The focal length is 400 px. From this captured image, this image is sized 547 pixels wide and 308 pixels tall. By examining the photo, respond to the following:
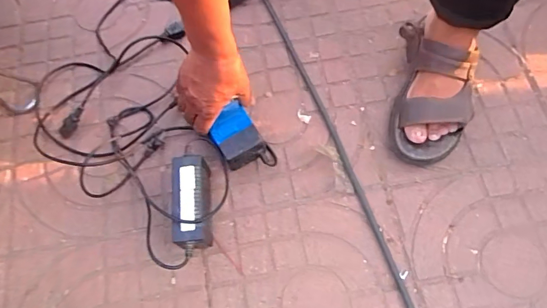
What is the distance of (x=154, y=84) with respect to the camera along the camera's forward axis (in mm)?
709

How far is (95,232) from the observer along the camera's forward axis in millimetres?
627

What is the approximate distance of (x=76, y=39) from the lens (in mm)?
758

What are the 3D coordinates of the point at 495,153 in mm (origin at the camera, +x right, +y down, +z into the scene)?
(360, 0, 650)

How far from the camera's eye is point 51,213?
2.095 feet

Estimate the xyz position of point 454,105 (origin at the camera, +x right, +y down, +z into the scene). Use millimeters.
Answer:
(283, -75, 628)

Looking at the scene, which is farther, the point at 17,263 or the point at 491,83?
the point at 491,83

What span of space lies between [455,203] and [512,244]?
0.322 feet

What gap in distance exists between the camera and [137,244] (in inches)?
24.14

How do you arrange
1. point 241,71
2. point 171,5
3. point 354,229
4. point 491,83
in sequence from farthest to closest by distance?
point 171,5
point 491,83
point 354,229
point 241,71

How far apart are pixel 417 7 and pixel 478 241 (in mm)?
433

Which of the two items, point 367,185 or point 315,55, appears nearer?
point 367,185

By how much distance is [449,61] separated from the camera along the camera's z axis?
0.611m

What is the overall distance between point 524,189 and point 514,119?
0.396 ft

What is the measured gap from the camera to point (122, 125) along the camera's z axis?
2.242ft

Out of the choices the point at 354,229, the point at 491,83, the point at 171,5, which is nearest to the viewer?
the point at 354,229

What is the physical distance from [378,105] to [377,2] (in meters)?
0.219

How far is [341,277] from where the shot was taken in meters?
0.591

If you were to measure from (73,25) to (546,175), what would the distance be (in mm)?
876

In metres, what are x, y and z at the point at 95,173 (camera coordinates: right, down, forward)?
(-0.285, 0.031, 0.643)

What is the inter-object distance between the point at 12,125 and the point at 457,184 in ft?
2.455

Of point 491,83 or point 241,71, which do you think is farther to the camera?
point 491,83

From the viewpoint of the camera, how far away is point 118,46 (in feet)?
2.440
